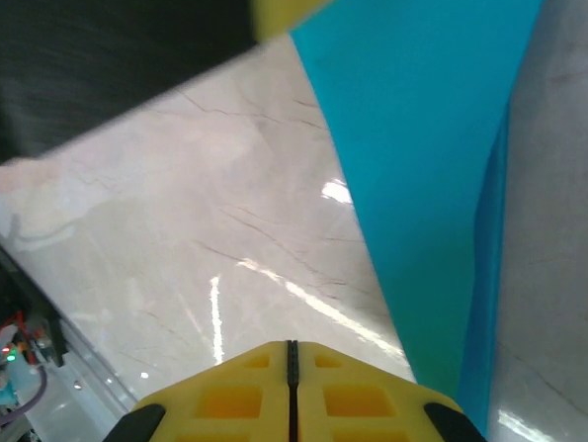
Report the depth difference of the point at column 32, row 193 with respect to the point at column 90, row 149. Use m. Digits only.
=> 0.082
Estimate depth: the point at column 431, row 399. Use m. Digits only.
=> 0.064
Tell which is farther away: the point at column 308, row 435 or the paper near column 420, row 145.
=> paper near column 420, row 145
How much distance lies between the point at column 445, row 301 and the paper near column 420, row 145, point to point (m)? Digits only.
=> 0.034
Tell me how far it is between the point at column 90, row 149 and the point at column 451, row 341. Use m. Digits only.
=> 0.169
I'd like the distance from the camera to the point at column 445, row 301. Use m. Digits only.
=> 0.085
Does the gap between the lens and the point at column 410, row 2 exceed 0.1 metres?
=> no
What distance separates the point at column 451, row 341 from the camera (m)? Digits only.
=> 0.087
